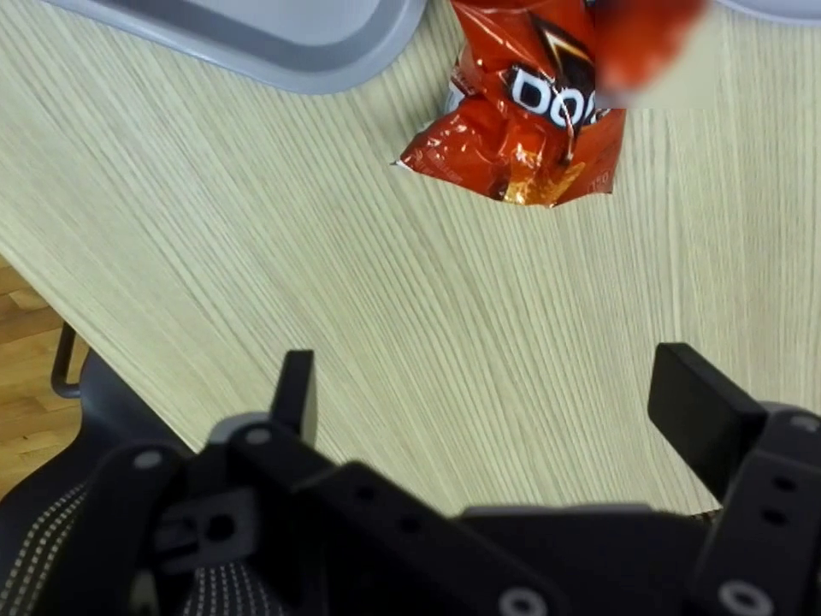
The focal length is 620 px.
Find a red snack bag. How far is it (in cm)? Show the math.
Pixel: (522, 144)
Edge pixels: (451, 79), (624, 117)
Size in the image = √((624 - 451)² + (117 - 79)²) = 177 px
Actual size ≈ 8.9 cm
Depth = focal length · actual size / size in the image = 620 · 8.9 / 177 = 31.2 cm
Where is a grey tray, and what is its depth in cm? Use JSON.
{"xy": [310, 45], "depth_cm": 32.2}
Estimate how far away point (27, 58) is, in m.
0.328
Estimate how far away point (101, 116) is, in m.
0.348
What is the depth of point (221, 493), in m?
0.104
